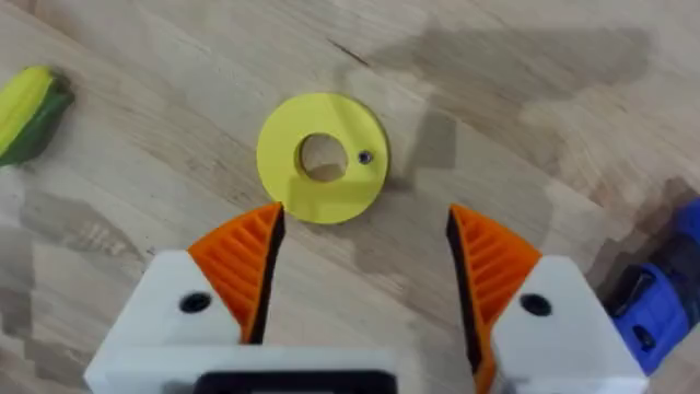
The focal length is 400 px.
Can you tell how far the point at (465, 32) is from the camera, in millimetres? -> Somewhere near 250 millimetres.
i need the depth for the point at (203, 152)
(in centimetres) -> 29.2 centimetres or so.
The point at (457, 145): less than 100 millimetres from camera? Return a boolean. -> false
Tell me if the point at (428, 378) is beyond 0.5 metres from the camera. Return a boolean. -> false
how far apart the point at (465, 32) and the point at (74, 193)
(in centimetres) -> Just about 31.3 centimetres.
